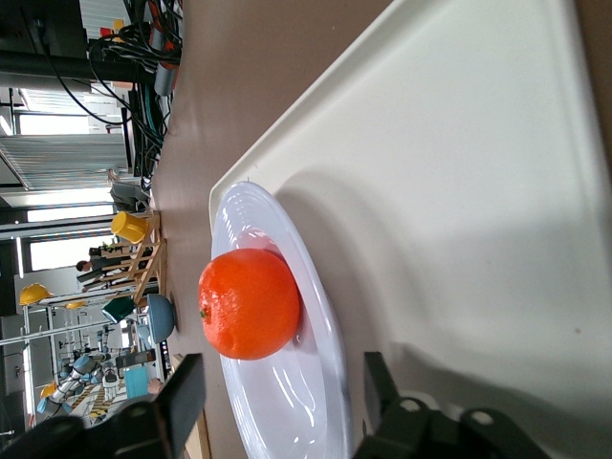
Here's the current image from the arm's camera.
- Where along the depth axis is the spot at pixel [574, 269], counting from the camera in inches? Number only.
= 3.9
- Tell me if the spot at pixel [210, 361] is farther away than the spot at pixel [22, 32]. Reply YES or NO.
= NO
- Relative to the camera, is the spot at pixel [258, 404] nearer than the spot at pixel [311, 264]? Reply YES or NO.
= NO
